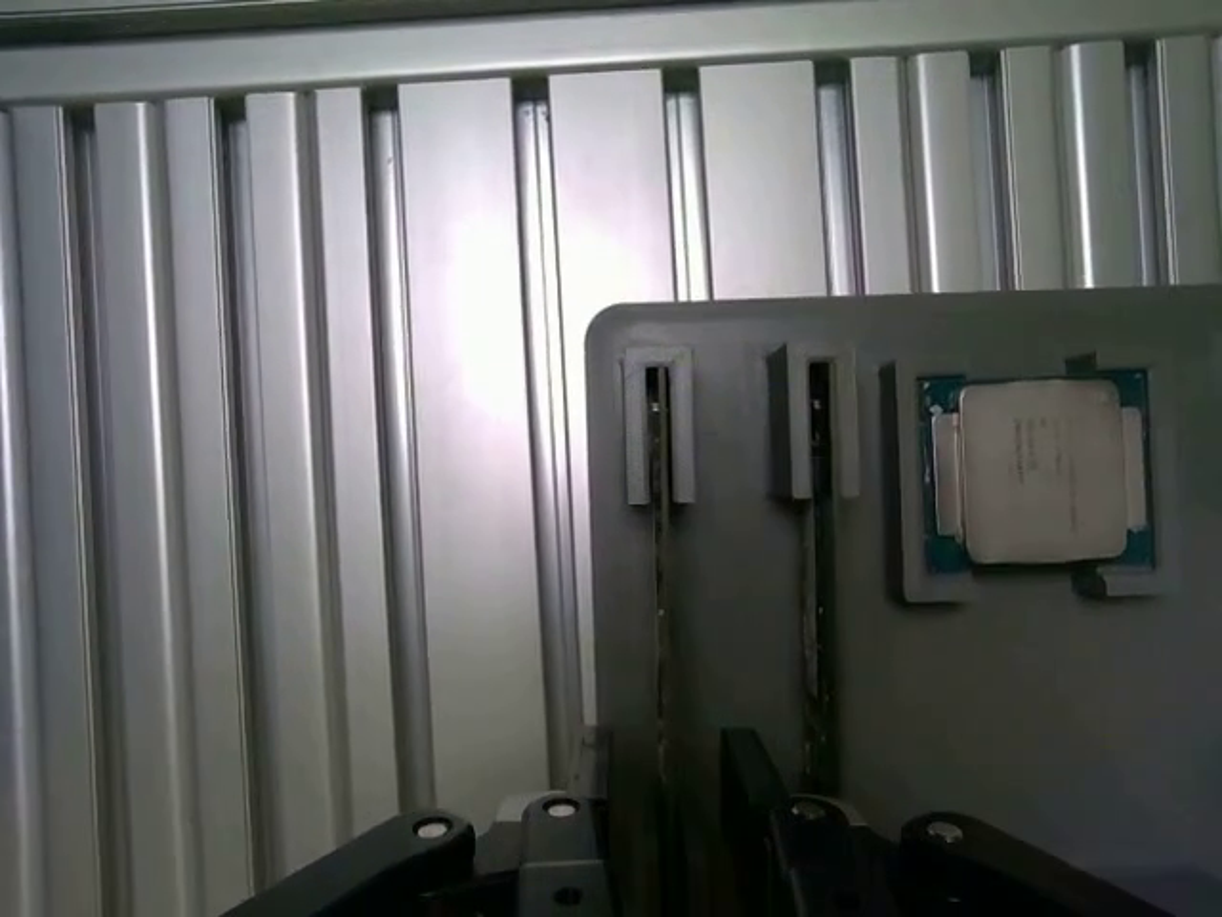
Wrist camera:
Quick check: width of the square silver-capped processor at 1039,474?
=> 3.9 cm, roughly.
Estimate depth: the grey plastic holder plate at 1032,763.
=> About 18.5 cm.
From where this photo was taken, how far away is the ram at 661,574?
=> I'd say 17.9 cm.
